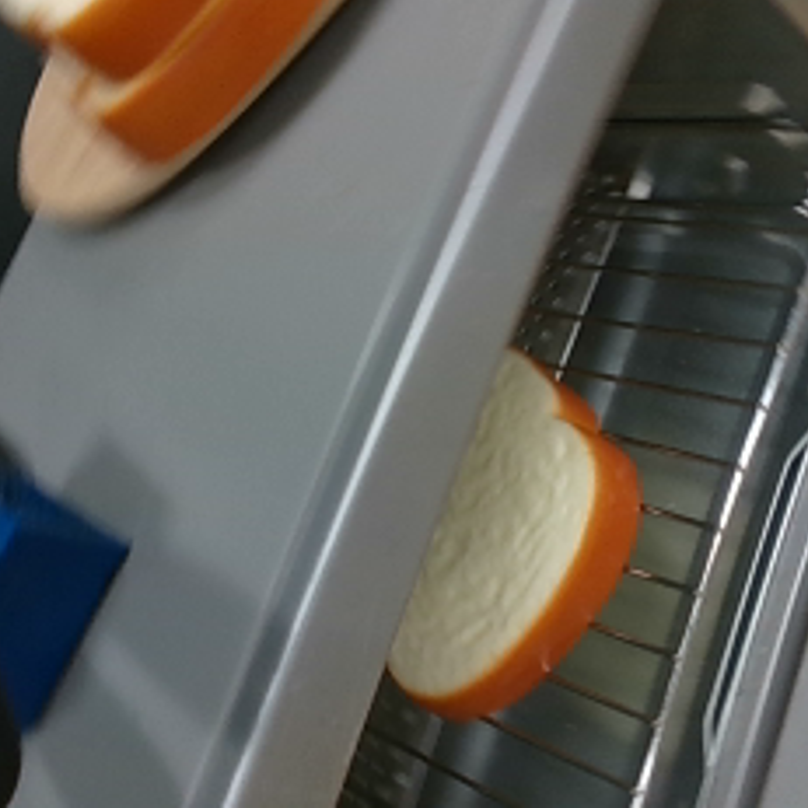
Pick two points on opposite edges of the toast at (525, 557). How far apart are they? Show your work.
True size ≈ 9.8 cm
Opposite edges: (461, 719), (587, 404)
Apparent size = √((587 - 461)² + (719 - 404)²) = 339 px
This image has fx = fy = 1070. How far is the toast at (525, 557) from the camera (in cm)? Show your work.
Distance = focal length × true size / apparent size = 1070 × 9.8 / 339 = 30.9 cm
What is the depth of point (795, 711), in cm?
32.2
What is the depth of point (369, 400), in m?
0.23
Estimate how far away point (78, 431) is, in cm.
29.3
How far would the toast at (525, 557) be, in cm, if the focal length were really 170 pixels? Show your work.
Distance = focal length × true size / apparent size = 170 × 9.8 / 339 = 4.9 cm
